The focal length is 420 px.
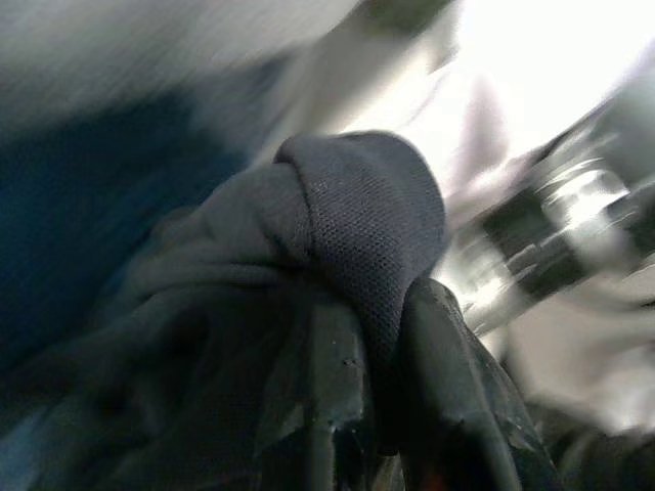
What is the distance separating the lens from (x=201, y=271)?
11.9cm

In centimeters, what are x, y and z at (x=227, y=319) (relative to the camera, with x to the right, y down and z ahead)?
(-2.9, 2.1, 11.7)

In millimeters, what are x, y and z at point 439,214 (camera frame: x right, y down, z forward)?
(26, -8, 101)

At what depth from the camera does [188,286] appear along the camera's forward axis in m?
0.125

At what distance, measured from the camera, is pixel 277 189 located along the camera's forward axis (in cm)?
9.5

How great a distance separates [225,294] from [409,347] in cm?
6.1

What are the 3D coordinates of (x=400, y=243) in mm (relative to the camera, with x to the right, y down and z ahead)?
(13, 0, 78)

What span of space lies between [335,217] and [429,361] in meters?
0.031

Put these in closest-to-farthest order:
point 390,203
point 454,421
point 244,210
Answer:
point 454,421 < point 390,203 < point 244,210

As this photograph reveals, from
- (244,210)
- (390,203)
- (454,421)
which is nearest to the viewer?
(454,421)

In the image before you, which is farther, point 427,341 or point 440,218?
point 440,218

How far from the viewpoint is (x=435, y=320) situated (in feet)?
0.234

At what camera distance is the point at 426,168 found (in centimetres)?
10.7

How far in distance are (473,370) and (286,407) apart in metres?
0.029

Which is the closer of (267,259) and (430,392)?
(430,392)

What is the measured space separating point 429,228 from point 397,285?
0.074 feet

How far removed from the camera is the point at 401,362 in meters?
0.071

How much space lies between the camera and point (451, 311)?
75 mm

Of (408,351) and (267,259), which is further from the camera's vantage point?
(267,259)

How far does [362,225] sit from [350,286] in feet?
0.038

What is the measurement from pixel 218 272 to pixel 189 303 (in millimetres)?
22

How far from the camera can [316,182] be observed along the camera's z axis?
0.278ft

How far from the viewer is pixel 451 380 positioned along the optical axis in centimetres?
6.2
